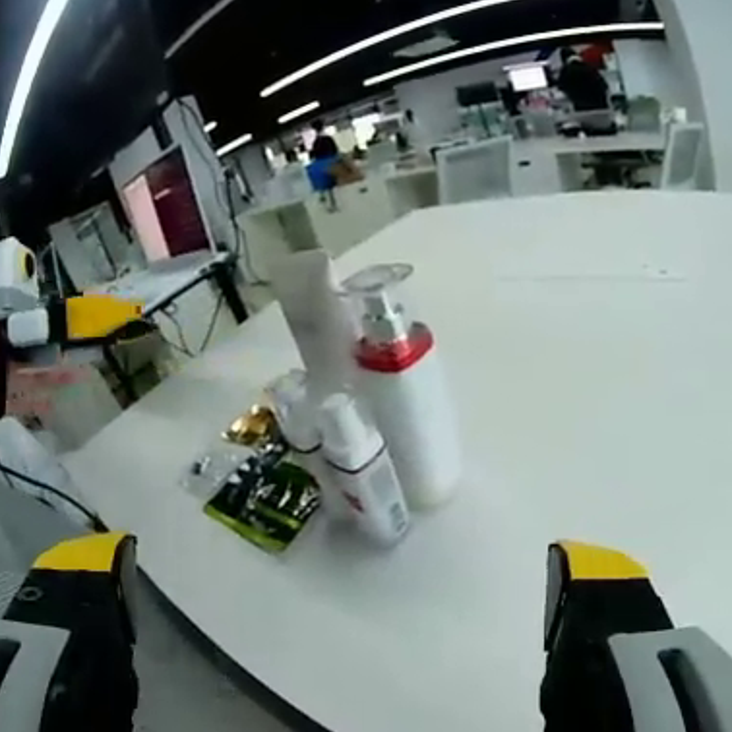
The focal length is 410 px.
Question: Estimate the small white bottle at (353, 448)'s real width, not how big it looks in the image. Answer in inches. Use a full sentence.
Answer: The real width of the small white bottle at (353, 448) is roughly 1.4 inches.

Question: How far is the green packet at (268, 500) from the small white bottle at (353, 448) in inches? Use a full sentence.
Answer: As the crow flies, the green packet at (268, 500) to the small white bottle at (353, 448) is 5.8 inches.

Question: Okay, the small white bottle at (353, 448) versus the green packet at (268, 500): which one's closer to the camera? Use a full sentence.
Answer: In the comparison between the small white bottle at (353, 448) and the green packet at (268, 500), the closer to the camera is the small white bottle.

